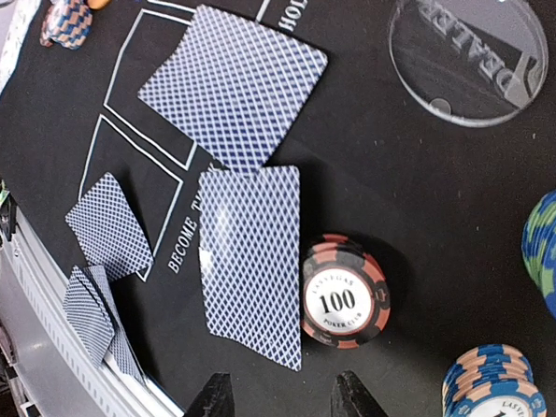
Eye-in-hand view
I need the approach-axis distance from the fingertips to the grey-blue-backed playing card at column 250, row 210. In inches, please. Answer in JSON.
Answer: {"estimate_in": 2.5}
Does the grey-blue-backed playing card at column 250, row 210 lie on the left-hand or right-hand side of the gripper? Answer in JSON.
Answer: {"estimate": "left"}
